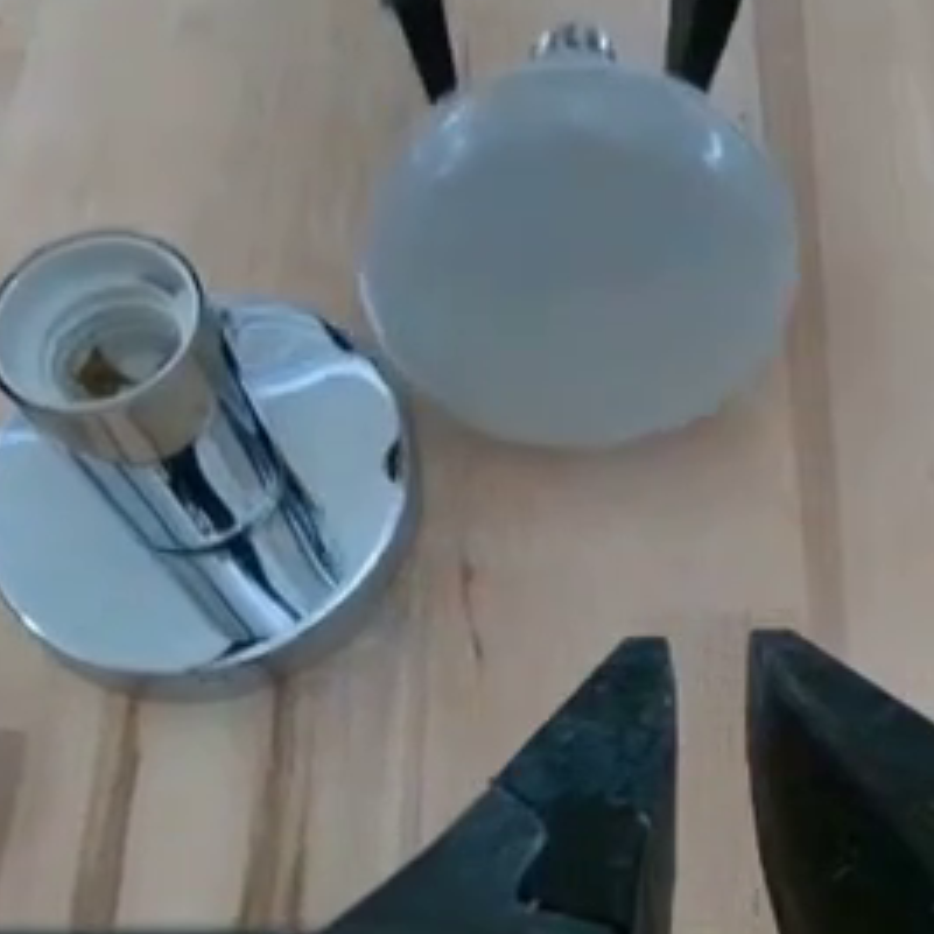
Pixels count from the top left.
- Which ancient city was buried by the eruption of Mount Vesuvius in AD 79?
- The Roman city of Pompeii was buried by that eruption, along with nearby Herculaneum.
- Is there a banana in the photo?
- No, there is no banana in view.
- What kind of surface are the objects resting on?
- A light wooden surface
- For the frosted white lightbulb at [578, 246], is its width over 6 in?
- no
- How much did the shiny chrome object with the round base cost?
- The photo doesn't show its price, so I can't tell.
